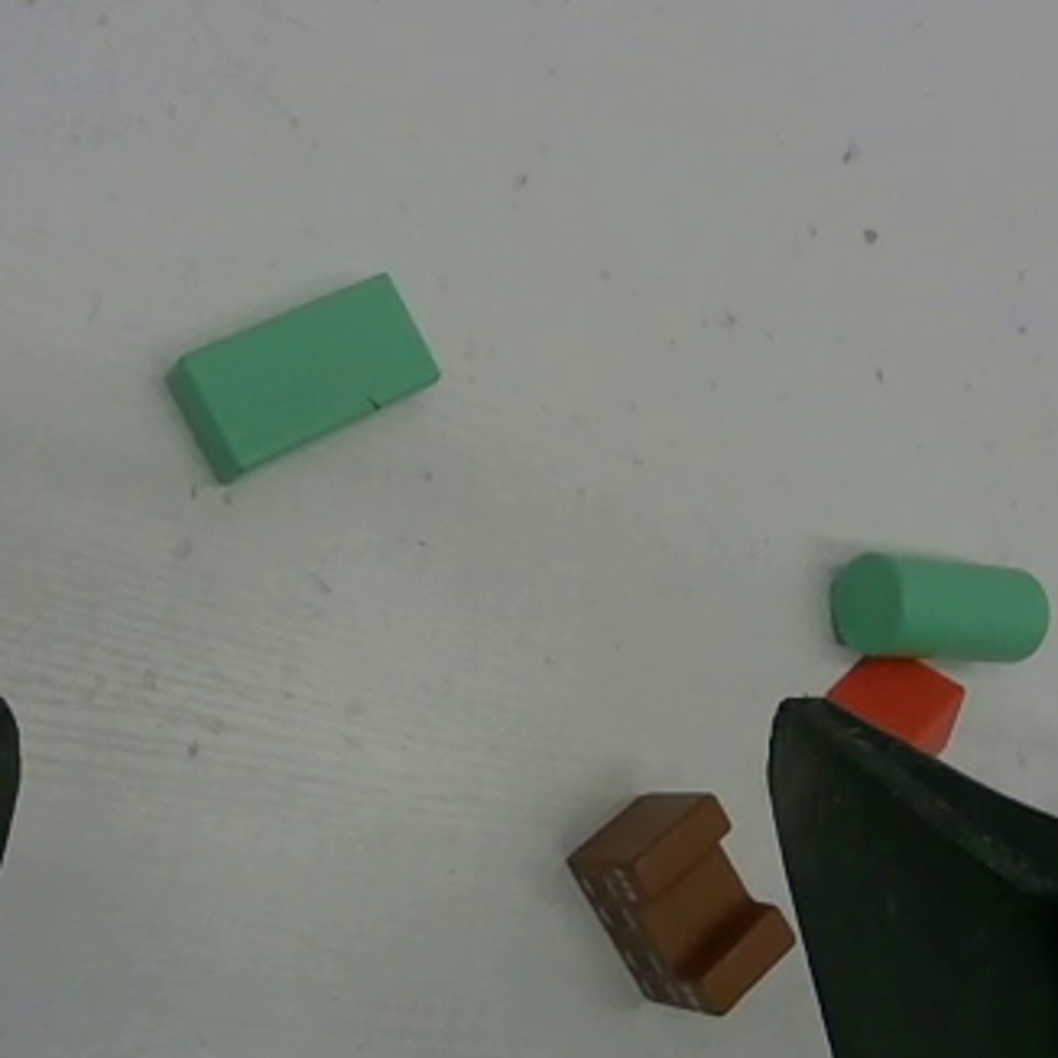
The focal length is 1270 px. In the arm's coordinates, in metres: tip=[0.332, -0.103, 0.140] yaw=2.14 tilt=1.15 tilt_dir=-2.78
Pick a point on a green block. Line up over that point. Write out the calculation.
Green block: at (261, 391)
Going straight down, the gripper lands at: (126, 847)
Error right in the picture ≈ 0.019 m
Error up in the picture ≈ 0.103 m
Picture right, in the arm's axes = (cos(yaw), sin(yaw)) = (cos(2.14), sin(2.14)) = (-0.539, 0.842)
Picture up, in the arm's axes = (-sin(yaw), cos(yaw)) = (-0.842, -0.539)
Move = error right * picture right + error up * picture up = 0.019 * (-0.539, 0.842) + 0.103 * (-0.842, -0.539) = (-0.097, -0.040) m
Target = tip + move = (0.332, -0.103) + (-0.097, -0.040) = (0.235, -0.143) m
Length of the move = sqrt((-0.097)^2 + (-0.040)^2) = 0.105 m
Lined up before moving (within 0.02 m)? 0.105 >= 0.02, so no
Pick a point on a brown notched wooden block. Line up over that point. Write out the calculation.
Brown notched wooden block: at (686, 926)
Going straight down, the gripper lands at: (126, 847)
Error right in the picture ≈ 0.130 m
Error up in the picture ≈ -0.016 m
Picture right, in the arm's axes = (cos(yaw), sin(yaw)) = (cos(2.14), sin(2.14)) = (-0.539, 0.842)
Picture up, in the arm's axes = (-sin(yaw), cos(yaw)) = (-0.842, -0.539)
Move = error right * picture right + error up * picture up = 0.130 * (-0.539, 0.842) + (-0.016) * (-0.842, -0.539) = (-0.057, 0.118) m
Target = tip + move = (0.332, -0.103) + (-0.057, 0.118) = (0.275, 0.015) m
Length of the move = sqrt((-0.057)^2 + 0.118^2) = 0.131 m
Lined up before moving (within 0.02 m)? 0.131 >= 0.02, so no
